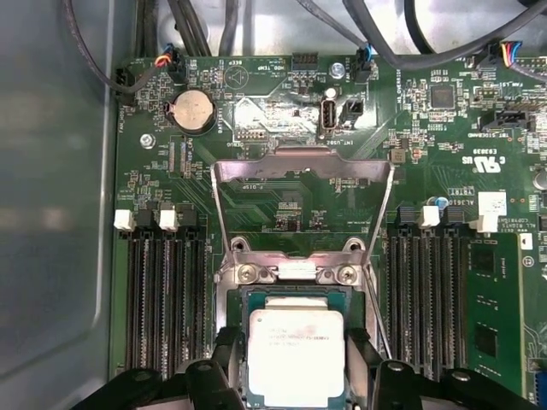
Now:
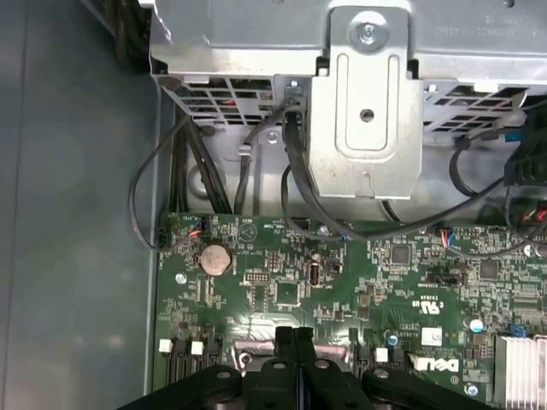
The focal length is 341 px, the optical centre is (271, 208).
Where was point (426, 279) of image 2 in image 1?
[478, 127]
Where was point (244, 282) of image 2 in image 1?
[234, 142]
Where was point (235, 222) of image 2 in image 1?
[219, 66]
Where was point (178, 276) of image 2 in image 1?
[144, 137]
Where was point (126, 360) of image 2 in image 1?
[63, 225]
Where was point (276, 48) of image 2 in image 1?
out of view
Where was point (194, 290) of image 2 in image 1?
[166, 157]
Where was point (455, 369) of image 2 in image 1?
[529, 246]
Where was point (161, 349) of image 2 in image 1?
[117, 225]
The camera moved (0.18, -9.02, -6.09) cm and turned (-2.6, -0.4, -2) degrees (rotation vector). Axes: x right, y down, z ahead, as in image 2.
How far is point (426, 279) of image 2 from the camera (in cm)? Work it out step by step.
In image 1: (478, 127)
Lens distortion: small
Corrected for the turn = (478, 127) rotated by (2.6, 0.4, 2) degrees = (487, 118)
Shift in y = 118 - 279 = -161 px
Pixels from centre = 118 - 208 = -90 px
Depth = (focal length * move down - pixels from centre * move ahead) / shift = (341 * (-9.02) - (-90) * (-6.09)) / (-161) = (-3075.82 - 548.1) / (-161) = -3623.92 / (-161) = 22.5 cm
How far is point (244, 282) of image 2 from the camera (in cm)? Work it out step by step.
In image 1: (234, 142)
Lens distortion: small
Corrected for the turn = (234, 142) rotated by (2.6, 0.4, 2) degrees = (239, 125)
Shift in y = 125 - 282 = -157 px
Pixels from centre = 125 - 208 = -83 px
Depth = (focal length * move down - pixels from centre * move ahead) / shift = (341 * (-9.02) - (-83) * (-6.09)) / (-157) = (-3075.82 - 505.47) / (-157) = -3581.29 / (-157) = 22.8 cm
